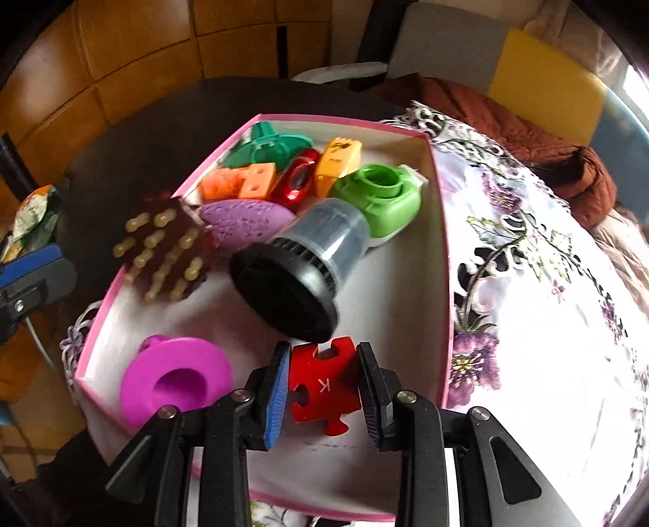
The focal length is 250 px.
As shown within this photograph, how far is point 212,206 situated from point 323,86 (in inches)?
15.89

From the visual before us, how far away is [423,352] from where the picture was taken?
0.418 feet

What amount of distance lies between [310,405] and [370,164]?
0.143 metres

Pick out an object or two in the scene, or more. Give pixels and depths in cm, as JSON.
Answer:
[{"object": "pink box", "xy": [441, 259], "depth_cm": 13.3}]

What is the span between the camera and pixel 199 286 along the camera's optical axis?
14.5 centimetres

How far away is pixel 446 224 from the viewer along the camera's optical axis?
0.137m

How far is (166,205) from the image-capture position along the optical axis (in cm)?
11.0

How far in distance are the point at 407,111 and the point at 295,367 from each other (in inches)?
14.51

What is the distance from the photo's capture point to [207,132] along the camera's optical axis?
272 mm

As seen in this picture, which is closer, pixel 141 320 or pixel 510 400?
pixel 510 400

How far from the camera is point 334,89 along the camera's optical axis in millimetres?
358

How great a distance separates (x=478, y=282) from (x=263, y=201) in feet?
0.525

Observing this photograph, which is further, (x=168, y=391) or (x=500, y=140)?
(x=500, y=140)

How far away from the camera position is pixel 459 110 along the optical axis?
41.5cm

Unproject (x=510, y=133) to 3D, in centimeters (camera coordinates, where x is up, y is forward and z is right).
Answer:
(37.1, 39.7, 46.0)

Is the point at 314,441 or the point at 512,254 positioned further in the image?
the point at 512,254

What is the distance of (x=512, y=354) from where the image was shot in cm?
12.7

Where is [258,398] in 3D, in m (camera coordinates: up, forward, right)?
(-0.039, 0.076, -0.022)
